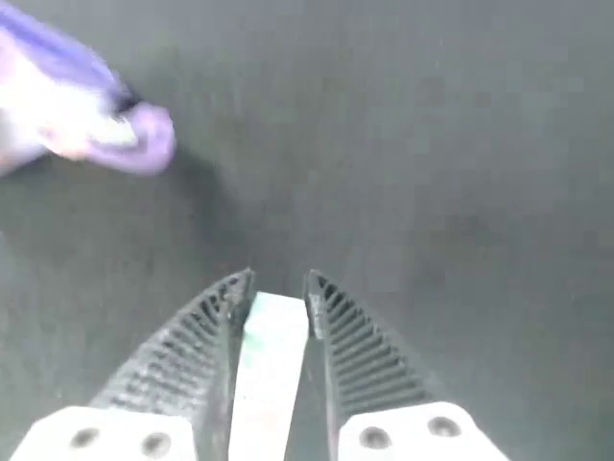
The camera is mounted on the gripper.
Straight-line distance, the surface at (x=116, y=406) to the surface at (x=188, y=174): 8.2 inches.
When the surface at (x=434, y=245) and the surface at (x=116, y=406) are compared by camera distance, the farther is the surface at (x=434, y=245).
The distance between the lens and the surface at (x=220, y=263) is 10.6 inches.
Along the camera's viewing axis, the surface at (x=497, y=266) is 9.9 inches out.
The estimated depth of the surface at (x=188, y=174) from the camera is 10.9 inches.
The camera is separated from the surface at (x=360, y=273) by 10.2 inches.
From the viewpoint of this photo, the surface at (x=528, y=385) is 9.6 inches away.
